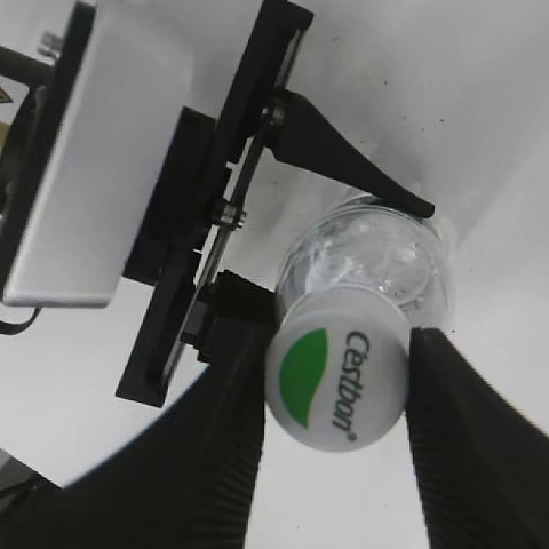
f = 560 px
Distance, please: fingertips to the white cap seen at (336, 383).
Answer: 0.8 centimetres
